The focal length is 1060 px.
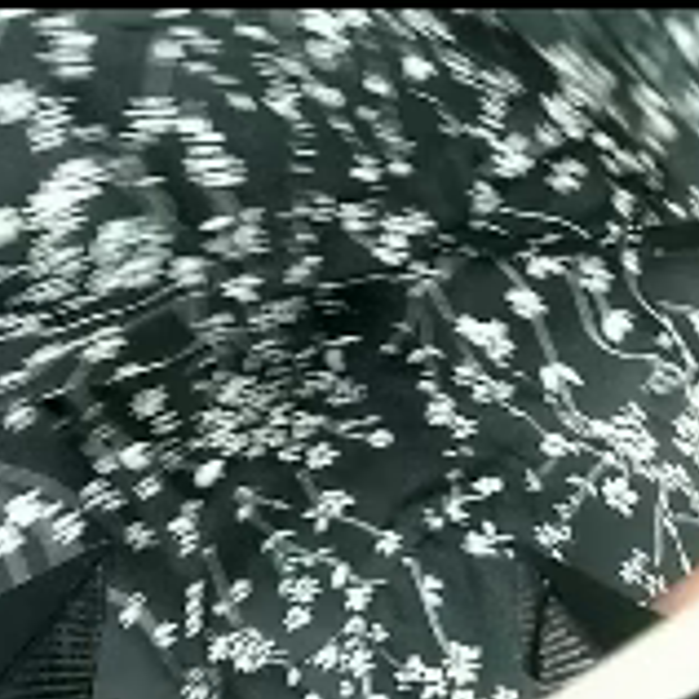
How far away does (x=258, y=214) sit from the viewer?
288 mm

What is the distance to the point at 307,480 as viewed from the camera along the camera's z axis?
0.979 ft

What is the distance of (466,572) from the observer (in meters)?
0.309

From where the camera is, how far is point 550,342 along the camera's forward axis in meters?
0.310

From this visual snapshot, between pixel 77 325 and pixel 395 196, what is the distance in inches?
3.67

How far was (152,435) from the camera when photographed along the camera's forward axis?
288 millimetres

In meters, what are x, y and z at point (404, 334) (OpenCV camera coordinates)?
(0.015, -0.004, 0.300)

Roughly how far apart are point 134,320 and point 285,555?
3.08 inches

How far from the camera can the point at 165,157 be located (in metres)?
0.281

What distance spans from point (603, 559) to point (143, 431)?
0.140 m

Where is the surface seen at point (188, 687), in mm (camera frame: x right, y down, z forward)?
(-45, 95, 292)

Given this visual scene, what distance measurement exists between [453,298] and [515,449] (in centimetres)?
4.8

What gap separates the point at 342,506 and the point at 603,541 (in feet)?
0.260

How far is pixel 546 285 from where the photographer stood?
1.011 ft

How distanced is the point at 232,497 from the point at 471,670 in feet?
0.286

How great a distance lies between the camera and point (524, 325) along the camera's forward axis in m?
0.308

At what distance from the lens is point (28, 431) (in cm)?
28.0

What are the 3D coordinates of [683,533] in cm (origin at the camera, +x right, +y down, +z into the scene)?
(10.0, 5.5, 32.0)
